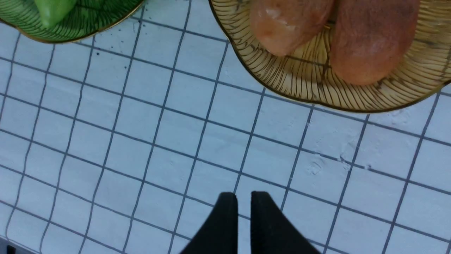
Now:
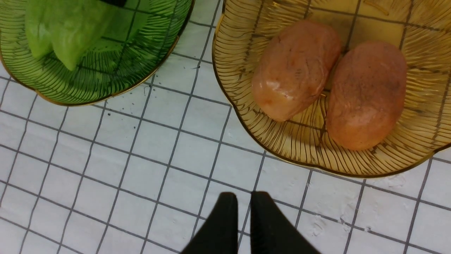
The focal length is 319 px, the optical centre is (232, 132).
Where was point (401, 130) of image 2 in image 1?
[409, 64]
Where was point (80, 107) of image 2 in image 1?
[66, 46]
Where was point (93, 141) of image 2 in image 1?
[83, 82]
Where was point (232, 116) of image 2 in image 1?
[228, 54]
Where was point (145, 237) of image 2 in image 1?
[142, 179]
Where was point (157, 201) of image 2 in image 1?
[153, 144]
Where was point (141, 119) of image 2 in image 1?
[131, 58]
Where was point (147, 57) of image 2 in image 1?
out of view
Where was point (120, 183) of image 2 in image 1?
[114, 126]
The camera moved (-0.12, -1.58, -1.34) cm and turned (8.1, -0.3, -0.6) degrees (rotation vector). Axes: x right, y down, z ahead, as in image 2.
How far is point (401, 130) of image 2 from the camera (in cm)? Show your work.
In image 1: (409, 64)
Lens distortion: small
With the camera's turn undone = (409, 64) rotated by (-8.1, 0.3, 0.6) degrees = (408, 112)
Disparity in y = 112 − 130 = -18 px
Pixels from centre = 112 − 132 = -20 px
Depth = (focal length × move down − pixels from centre × move ahead) ÷ disparity = (319 × (-1.58) − (-20) × (-1.34)) ÷ (-18) = (-504.02 − 26.8) ÷ (-18) = -530.82 ÷ (-18) = 29.5 cm
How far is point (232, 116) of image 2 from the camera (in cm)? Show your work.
In image 1: (228, 54)
Lens distortion: small
With the camera's turn undone = (228, 54) rotated by (-8.1, 0.3, 0.6) degrees = (230, 100)
Disparity in y = 100 − 116 = -16 px
Pixels from centre = 100 − 132 = -32 px
Depth = (focal length × move down − pixels from centre × move ahead) ÷ disparity = (319 × (-1.58) − (-32) × (-1.34)) ÷ (-16) = (-504.02 − 42.88) ÷ (-16) = -546.9 ÷ (-16) = 34.2 cm
